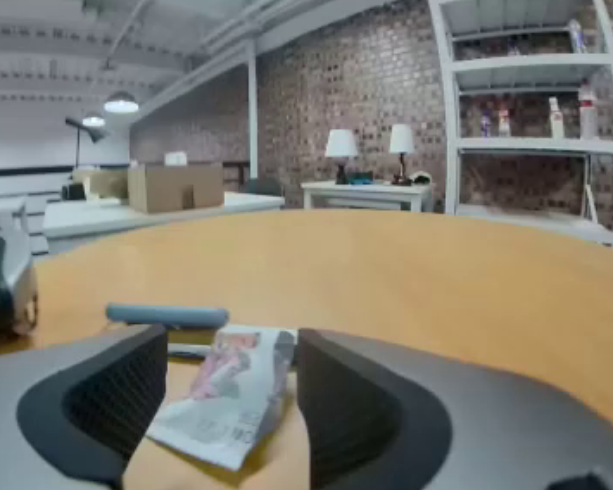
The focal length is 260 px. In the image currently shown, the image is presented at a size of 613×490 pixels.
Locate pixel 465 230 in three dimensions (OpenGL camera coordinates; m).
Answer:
(0.353, 0.022, -0.567)

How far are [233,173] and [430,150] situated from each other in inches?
85.92

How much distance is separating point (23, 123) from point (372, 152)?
5.403m

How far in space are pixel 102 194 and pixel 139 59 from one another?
3395 millimetres

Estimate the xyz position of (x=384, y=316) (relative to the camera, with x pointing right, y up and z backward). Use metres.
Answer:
(0.075, -0.069, -0.258)

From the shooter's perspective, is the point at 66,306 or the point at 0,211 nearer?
the point at 66,306

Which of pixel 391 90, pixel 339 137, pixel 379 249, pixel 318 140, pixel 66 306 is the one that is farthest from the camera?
pixel 318 140

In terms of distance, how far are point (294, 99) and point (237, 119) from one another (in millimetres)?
899

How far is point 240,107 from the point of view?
2.812m

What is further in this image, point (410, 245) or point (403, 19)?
point (403, 19)

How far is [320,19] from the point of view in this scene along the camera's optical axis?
6.404ft

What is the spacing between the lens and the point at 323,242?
1.608ft

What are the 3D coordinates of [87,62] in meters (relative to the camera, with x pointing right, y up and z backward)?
(-3.247, 2.731, -2.414)

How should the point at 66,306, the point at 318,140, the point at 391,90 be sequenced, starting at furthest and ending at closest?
the point at 318,140 → the point at 391,90 → the point at 66,306

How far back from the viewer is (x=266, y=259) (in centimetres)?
39.7

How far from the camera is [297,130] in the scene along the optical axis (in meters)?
2.493

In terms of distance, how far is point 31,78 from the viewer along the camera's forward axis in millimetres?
2168

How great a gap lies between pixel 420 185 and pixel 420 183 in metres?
0.109

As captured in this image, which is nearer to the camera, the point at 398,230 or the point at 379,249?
the point at 379,249

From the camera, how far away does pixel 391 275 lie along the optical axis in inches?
13.83

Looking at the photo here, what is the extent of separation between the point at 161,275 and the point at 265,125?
2.772 m

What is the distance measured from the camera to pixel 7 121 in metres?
2.185

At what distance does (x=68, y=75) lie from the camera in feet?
8.389
